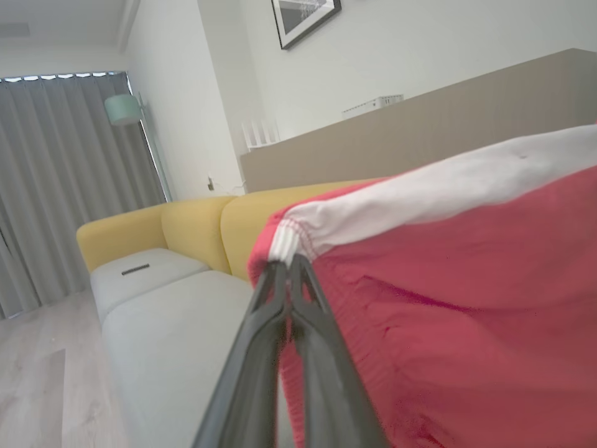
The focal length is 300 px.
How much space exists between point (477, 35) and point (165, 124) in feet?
7.939

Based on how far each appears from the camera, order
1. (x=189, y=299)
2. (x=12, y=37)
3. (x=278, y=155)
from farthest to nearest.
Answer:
(x=12, y=37) > (x=278, y=155) > (x=189, y=299)

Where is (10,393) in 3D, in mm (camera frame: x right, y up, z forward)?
(-1425, -839, 1347)

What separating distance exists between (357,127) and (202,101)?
1290mm

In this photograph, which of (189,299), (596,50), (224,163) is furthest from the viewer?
(224,163)

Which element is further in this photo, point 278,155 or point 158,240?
point 158,240

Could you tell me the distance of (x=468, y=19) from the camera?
97.9 cm

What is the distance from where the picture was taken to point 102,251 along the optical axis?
7.663 ft

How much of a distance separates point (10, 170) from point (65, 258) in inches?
36.29

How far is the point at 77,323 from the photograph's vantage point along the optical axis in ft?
6.852

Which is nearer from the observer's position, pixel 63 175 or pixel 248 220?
pixel 248 220

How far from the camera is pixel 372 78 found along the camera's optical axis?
1298 mm

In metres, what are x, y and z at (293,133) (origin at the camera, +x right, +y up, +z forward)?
(-0.028, 0.523, 1.786)

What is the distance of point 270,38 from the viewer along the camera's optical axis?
1715mm

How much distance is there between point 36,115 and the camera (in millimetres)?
2708

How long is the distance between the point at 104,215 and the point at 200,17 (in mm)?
2284

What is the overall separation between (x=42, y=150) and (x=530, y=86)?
3.599m

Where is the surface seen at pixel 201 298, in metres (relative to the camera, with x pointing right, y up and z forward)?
(-0.359, -0.277, 1.100)

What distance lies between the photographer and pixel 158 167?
321.7 centimetres

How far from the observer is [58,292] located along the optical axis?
9.229 feet

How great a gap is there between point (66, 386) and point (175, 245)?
3.760 ft

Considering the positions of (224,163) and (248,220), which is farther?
(224,163)

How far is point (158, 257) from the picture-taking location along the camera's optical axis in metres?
1.951
